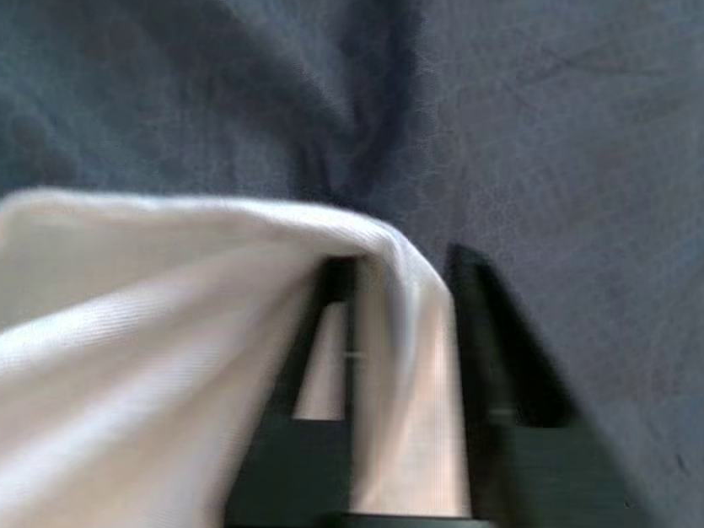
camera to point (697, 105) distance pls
24.4cm
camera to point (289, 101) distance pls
15.2cm
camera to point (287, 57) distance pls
15.1cm
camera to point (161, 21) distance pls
13.7cm
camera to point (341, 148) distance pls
15.8cm
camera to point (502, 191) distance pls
19.2cm
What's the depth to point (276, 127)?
15.1cm
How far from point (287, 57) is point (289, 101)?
1.2cm
